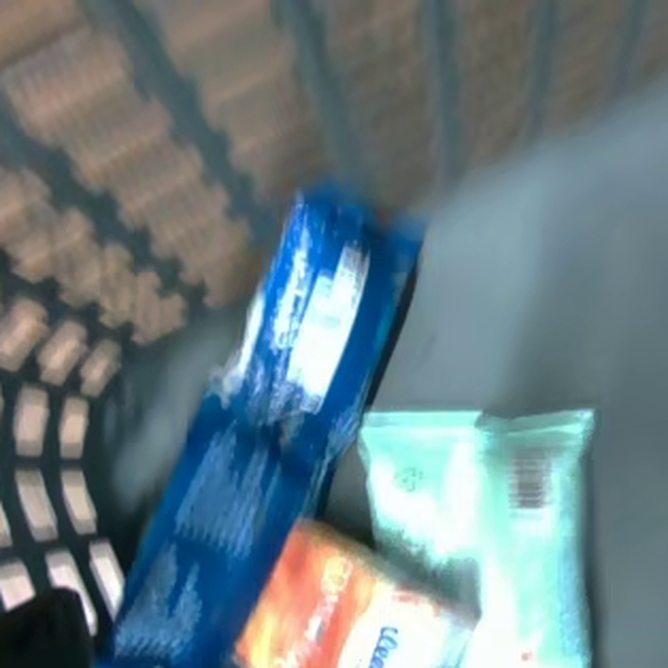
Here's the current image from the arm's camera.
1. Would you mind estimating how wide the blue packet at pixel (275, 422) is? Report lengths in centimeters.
About 5.6 centimeters across.
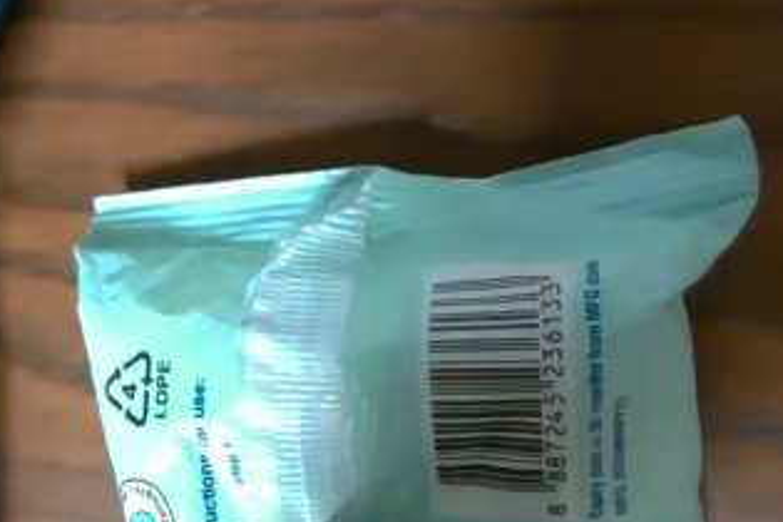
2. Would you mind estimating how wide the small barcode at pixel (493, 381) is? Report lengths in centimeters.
About 1.6 centimeters across.
